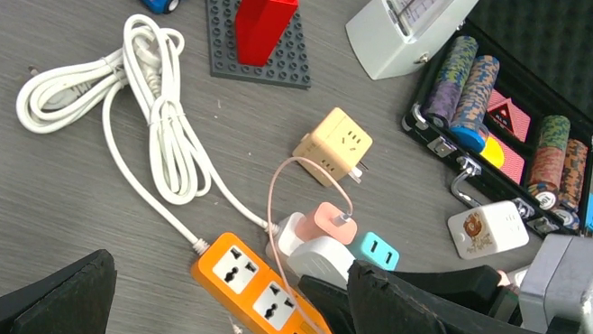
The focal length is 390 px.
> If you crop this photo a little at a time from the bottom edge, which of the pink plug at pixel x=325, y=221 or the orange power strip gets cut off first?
the orange power strip
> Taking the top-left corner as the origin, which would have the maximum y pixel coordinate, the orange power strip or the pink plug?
the orange power strip
